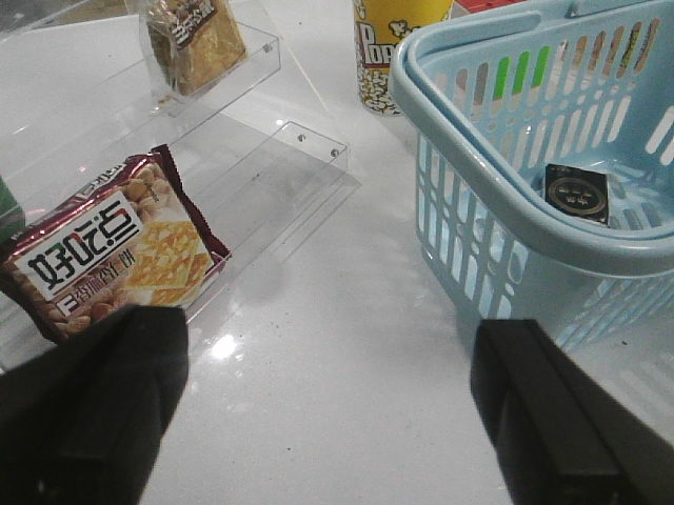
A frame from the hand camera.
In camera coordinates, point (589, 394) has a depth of 8 cm.
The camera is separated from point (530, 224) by 25 cm.
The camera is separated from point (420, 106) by 32 cm.
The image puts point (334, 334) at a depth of 42 cm.
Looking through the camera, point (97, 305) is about 37 cm away.
